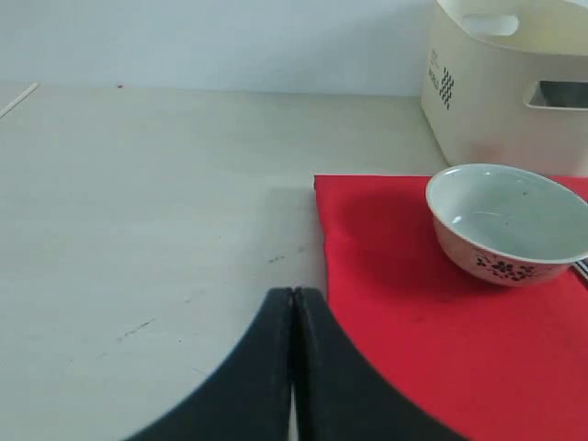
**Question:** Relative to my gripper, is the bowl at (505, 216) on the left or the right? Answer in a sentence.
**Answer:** For alignment with the bowl at (505, 216), the direction of travel is right.

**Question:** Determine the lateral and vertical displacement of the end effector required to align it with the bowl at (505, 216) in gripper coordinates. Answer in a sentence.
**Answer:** Aligning the claw with the bowl at (505, 216) in the gripper frame takes 18.3cm right and 8.0cm down.

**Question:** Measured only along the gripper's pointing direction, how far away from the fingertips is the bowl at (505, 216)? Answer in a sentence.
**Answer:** The forward offset of the bowl at (505, 216) from the gripper's fingertips along the approach axis is 26.3cm.

